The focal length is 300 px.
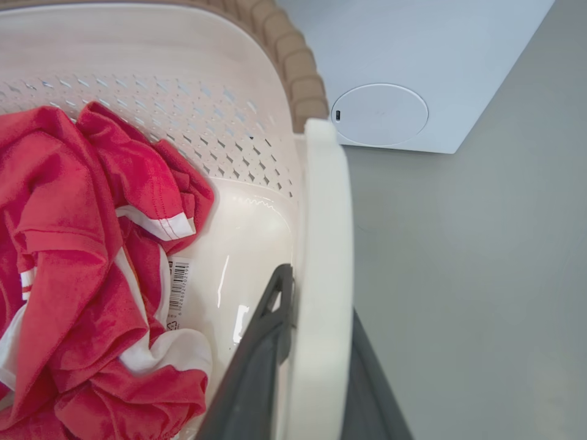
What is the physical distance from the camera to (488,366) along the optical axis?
178mm

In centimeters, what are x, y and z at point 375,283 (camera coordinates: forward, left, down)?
(20.0, -5.5, 4.3)

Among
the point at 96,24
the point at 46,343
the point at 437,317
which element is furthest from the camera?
the point at 437,317

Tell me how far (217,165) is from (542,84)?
23.5 cm

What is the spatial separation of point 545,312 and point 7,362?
0.310m

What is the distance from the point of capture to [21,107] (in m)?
0.165

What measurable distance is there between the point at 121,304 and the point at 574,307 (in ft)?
0.879

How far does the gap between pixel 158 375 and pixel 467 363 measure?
18.2cm

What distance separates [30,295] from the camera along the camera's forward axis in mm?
154

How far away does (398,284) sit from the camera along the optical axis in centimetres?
19.7

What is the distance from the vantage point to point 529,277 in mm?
182

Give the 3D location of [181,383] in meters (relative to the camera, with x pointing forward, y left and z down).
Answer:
(0.171, 0.064, 0.094)

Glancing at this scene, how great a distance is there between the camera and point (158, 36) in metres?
0.107

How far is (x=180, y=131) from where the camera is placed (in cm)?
17.4

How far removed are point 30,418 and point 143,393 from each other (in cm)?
6.2

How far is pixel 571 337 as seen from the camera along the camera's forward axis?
175 mm

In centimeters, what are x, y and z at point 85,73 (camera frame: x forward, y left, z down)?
(13.7, 9.6, -6.8)

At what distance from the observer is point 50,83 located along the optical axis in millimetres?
146

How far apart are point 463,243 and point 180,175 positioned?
0.614 feet

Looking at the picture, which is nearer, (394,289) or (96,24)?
(96,24)

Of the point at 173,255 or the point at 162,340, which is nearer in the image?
the point at 162,340

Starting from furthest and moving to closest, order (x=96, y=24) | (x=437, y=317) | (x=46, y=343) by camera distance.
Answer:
(x=437, y=317) > (x=46, y=343) > (x=96, y=24)

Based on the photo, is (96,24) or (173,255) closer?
(96,24)
